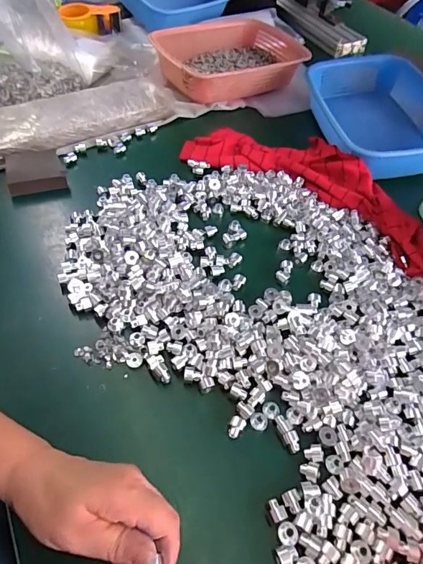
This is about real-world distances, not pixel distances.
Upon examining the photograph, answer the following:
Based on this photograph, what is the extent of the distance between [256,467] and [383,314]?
9.12 inches

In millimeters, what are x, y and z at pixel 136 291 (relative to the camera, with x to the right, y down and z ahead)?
(-86, 10, 477)

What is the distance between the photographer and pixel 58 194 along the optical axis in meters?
0.589

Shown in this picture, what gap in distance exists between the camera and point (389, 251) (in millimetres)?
564

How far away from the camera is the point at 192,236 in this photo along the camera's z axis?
54.9 cm

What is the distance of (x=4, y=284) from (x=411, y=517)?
1.574 ft

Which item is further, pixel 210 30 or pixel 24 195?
pixel 210 30

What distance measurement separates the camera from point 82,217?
0.544m

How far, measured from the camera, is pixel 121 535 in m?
0.291

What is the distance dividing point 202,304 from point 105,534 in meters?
0.244

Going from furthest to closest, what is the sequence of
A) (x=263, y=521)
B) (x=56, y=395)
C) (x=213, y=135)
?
1. (x=213, y=135)
2. (x=56, y=395)
3. (x=263, y=521)

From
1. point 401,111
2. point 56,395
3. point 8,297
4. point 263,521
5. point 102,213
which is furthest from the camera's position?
point 401,111

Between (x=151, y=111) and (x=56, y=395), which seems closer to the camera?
(x=56, y=395)

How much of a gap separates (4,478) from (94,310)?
0.649 ft

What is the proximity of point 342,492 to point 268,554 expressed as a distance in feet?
0.271

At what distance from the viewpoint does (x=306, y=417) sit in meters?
0.419

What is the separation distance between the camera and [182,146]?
684mm

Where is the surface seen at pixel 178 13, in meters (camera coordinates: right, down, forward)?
(-0.077, -0.627, 0.905)

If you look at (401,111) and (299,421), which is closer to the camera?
(299,421)

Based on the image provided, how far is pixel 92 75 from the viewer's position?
28.63 inches

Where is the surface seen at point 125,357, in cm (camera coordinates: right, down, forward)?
(-9.3, 8.0, 44.9)

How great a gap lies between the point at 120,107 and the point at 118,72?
0.159 m

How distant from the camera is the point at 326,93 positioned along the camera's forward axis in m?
0.792
